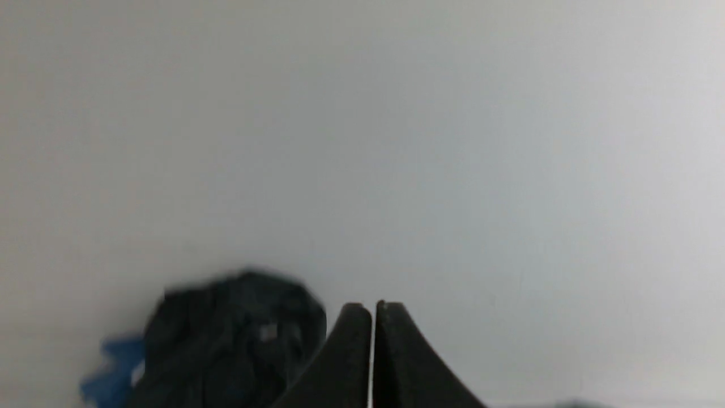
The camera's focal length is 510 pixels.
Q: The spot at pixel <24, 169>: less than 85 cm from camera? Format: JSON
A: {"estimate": true}
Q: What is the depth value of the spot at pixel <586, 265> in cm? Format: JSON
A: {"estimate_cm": 71.5}
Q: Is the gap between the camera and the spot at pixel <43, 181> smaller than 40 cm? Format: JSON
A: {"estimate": false}
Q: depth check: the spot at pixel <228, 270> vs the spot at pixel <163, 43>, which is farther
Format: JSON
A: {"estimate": "spot at pixel <228, 270>"}
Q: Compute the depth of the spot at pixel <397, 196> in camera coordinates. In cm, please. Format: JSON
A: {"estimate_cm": 67.4}
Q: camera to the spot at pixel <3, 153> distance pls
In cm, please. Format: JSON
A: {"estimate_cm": 64.4}
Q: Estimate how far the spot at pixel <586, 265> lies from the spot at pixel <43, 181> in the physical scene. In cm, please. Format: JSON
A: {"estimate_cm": 73.0}
